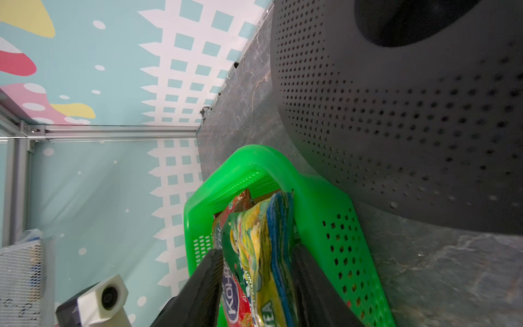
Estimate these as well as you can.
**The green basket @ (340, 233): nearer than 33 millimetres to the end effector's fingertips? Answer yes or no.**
no

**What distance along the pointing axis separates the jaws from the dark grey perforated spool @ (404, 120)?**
~2.1 centimetres

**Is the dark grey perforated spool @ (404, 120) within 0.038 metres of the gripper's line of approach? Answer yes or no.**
no

